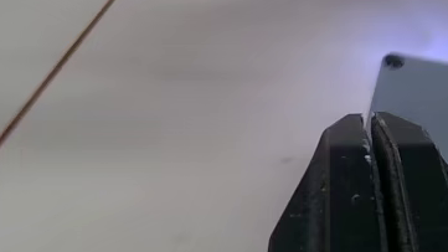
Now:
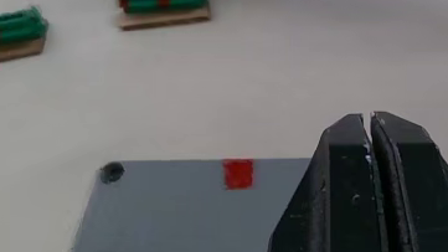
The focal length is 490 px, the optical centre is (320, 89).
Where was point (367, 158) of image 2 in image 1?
on the gripper
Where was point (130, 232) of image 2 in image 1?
[414, 109]
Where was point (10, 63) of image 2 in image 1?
out of view
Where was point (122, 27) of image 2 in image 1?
out of view
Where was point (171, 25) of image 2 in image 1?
out of view
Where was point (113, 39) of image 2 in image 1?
out of view
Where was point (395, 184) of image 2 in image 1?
on the gripper
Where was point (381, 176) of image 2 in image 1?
on the gripper
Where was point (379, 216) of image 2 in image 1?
on the gripper
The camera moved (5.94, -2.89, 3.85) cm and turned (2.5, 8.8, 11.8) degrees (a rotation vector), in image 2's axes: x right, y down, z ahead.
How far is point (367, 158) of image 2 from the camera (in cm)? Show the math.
In image 1: it moves with the camera, so can't triangulate
Depth: about 7.4 cm
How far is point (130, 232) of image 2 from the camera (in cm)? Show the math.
In image 1: (414, 109)
Lens distortion: small
With the camera's turn undone = (414, 109) rotated by (-2.5, -8.8, -11.8) degrees = (342, 118)
Parallax in x = 342 - 130 = 212 px
Pixels from centre = 342 - 320 = 22 px
Depth = (focal length * move right - pixels from centre * move ahead) / parallax = (490 * 5.94 - 22 * 3.85) / 212 = (2910.6 - 84.7) / 212 = 2825.9 / 212 = 13.3 cm
